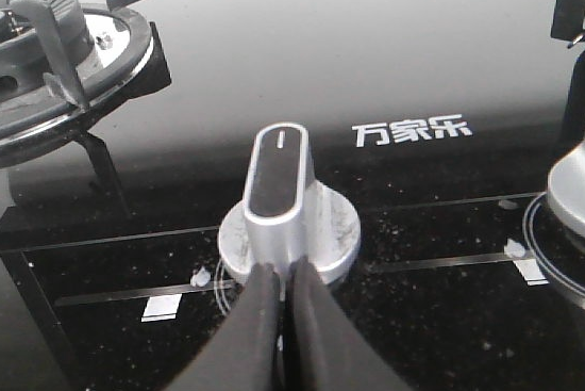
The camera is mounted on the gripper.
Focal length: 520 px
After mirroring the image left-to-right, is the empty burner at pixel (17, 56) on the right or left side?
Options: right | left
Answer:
right
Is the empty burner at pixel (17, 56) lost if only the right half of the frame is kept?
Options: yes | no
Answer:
yes
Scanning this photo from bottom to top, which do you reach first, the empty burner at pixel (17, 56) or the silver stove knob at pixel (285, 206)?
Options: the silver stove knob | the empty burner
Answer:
the silver stove knob
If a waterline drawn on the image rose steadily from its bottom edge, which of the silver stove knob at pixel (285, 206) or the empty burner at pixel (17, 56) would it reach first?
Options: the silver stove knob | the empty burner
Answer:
the silver stove knob
